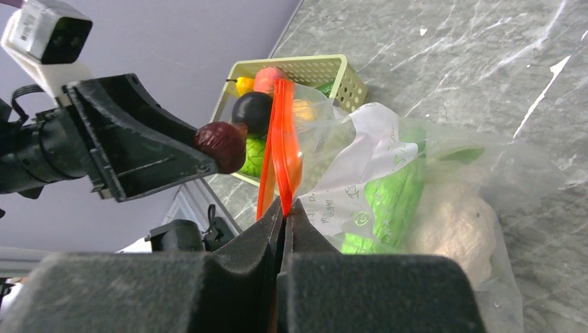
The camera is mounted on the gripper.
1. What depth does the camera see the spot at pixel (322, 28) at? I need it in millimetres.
587 millimetres or so.
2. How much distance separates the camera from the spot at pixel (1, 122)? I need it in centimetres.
It's roughly 24.1 centimetres from the lens.
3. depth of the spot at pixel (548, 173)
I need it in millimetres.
The depth is 293 millimetres.
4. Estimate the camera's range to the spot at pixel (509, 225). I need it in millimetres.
It's about 300 millimetres away.
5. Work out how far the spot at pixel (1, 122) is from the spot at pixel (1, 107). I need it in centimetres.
approx 1.2 centimetres
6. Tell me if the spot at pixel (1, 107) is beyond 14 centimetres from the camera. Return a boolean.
true
